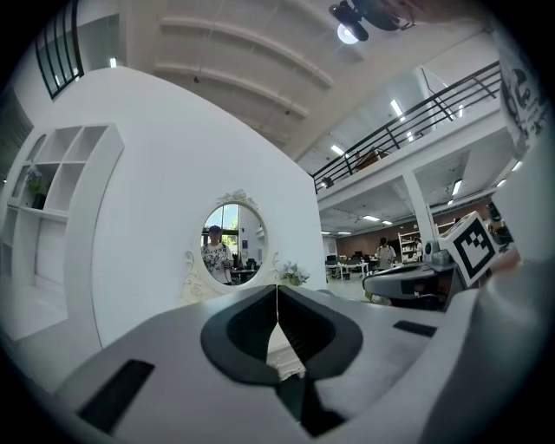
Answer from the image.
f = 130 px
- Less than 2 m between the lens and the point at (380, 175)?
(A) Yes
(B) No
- B
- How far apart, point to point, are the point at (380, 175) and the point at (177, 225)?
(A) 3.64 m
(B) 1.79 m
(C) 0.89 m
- A
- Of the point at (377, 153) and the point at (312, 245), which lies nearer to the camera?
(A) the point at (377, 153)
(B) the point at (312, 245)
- B
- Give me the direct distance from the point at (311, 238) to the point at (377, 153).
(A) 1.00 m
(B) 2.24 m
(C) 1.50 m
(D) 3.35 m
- D
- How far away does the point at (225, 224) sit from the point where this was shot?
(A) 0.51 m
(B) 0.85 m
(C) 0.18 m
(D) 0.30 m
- B
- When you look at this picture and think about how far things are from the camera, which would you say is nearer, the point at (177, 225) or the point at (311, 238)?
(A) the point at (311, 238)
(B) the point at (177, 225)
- B
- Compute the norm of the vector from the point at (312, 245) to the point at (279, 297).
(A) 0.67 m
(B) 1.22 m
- B
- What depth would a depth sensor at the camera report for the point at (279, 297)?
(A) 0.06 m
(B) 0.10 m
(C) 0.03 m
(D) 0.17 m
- B
